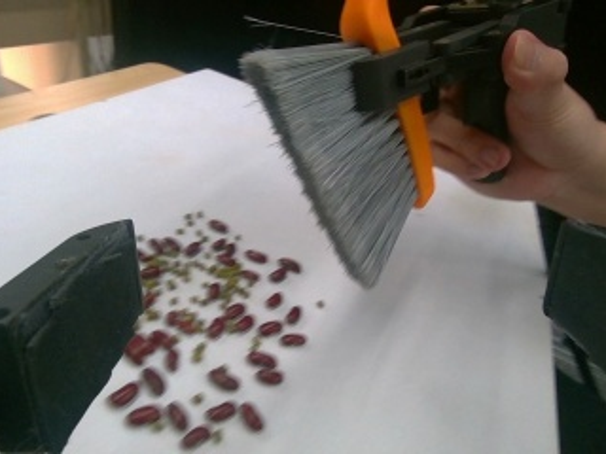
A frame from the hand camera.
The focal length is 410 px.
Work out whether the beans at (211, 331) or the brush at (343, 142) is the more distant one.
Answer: The beans, by depth.
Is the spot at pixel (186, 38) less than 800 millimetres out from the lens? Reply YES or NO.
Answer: NO.
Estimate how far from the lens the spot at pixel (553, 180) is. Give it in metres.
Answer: Approximately 0.265 metres.
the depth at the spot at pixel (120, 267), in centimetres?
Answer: Looks like 8.0 centimetres.
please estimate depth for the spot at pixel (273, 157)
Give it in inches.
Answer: About 17.3 inches from the camera.
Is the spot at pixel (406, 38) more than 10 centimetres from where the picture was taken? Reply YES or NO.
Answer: YES.
